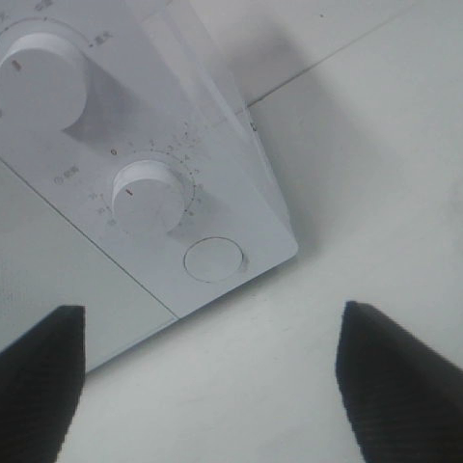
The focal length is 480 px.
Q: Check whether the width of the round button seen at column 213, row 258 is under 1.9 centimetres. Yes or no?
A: No
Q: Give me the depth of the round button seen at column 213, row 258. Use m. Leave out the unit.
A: 0.29
